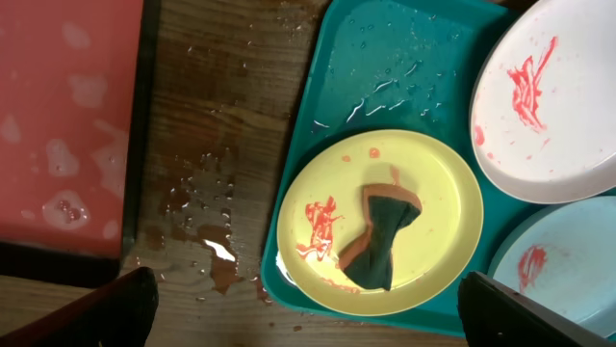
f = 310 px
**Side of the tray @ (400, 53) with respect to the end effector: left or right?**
right

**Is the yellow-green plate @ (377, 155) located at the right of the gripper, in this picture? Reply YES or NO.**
YES

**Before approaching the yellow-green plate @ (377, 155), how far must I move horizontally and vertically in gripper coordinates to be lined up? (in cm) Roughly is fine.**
right by 6 centimeters, then down by 3 centimeters

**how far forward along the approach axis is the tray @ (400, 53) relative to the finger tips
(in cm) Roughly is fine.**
20 centimeters

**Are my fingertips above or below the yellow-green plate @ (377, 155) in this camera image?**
below

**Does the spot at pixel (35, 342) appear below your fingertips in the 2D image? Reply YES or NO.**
YES

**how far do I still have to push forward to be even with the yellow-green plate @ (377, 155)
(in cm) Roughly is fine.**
18 centimeters

